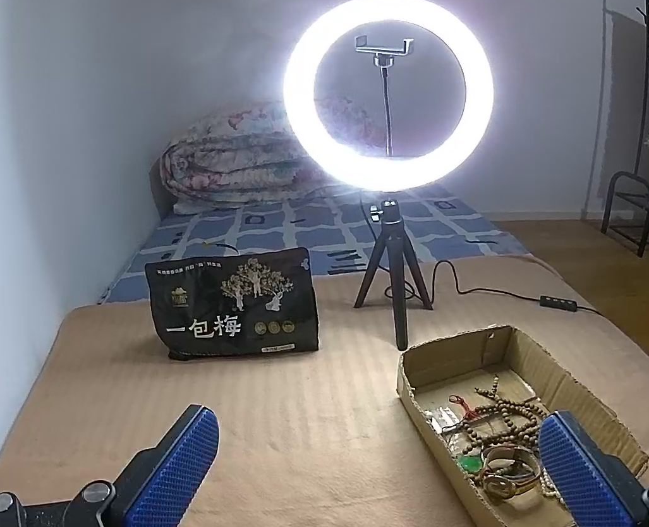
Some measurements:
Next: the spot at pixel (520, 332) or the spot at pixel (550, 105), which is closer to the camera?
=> spot at pixel (520, 332)
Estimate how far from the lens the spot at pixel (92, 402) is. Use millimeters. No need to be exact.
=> 459
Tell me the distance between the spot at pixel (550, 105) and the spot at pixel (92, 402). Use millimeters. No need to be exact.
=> 2221
